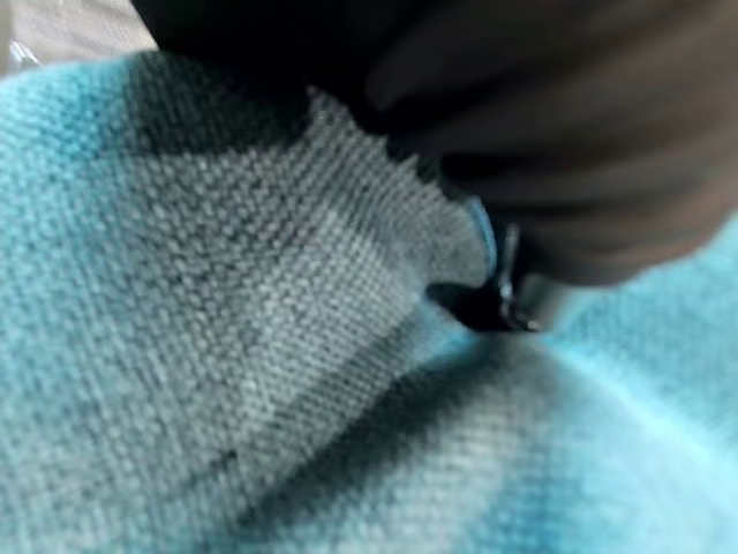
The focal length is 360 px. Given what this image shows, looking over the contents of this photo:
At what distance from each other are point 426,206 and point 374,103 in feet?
0.089

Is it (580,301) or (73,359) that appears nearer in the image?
(73,359)

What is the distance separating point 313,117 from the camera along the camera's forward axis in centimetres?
7.1

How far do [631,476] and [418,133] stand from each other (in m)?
0.081

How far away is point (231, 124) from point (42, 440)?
0.060m

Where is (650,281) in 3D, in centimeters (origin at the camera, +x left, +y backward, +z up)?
(-7.8, -10.3, 0.5)

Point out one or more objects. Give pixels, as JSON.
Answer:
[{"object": "woven blue cloth", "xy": [232, 381]}]

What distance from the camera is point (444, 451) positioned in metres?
0.069

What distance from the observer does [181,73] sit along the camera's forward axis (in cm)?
6.5

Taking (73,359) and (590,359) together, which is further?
(590,359)

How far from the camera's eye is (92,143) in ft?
0.200

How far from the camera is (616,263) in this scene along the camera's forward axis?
0.070m

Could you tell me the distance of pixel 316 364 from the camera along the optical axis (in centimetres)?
7.3

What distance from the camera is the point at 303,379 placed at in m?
0.072

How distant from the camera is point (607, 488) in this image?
70mm

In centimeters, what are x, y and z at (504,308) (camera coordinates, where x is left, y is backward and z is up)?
(-3.4, -9.5, -0.3)

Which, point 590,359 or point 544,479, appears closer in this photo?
point 544,479

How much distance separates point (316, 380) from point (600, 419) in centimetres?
6.2
